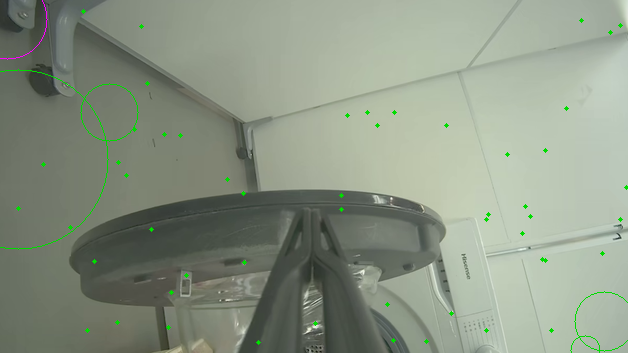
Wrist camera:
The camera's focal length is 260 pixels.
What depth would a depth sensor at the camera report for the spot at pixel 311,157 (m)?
1.212 m
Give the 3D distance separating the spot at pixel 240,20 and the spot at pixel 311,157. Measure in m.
0.658 m
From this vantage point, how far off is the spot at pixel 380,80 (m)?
1.095 m
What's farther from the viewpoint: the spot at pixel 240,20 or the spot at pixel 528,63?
The spot at pixel 528,63
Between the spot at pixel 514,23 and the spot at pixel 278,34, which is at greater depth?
The spot at pixel 514,23
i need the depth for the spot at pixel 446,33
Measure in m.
0.857 m
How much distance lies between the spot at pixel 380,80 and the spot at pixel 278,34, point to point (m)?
0.523 m
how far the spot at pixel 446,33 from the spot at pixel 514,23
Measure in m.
0.234 m
